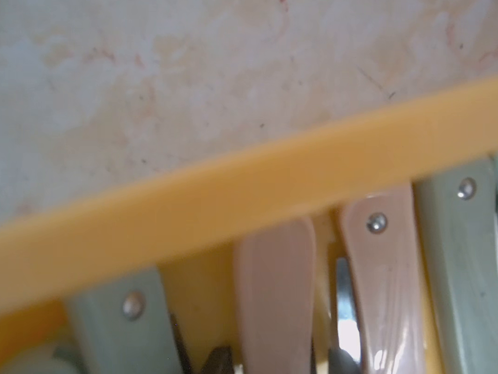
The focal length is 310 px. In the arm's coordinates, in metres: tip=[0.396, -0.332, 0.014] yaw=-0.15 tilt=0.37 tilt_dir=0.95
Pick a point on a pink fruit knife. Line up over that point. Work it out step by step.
Pink fruit knife: at (275, 295)
Spot straight below the gripper: (266, 348)
Gap right in the picture ≈ 0.000 m
Gap up in the picture ≈ 0.022 m
Picture right, in the arm's axes = (cos(yaw), sin(yaw)) = (cos(-0.15), sin(-0.15)) = (0.989, -0.149)
Picture up, in the arm's axes = (-sin(yaw), cos(yaw)) = (0.149, 0.989)
Move = gap right · picture right + gap up · picture up = 0.000 · (0.989, -0.149) + 0.022 · (0.149, 0.989) = (0.003, 0.022) m
New position = tip + move = (0.396, -0.332) + (0.003, 0.022) = (0.399, -0.310) m
Distance to move = √(0.003² + 0.022²) = 0.022 m
Already lined up (within 0.02 m)? 0.022 ≥ 0.02, so no
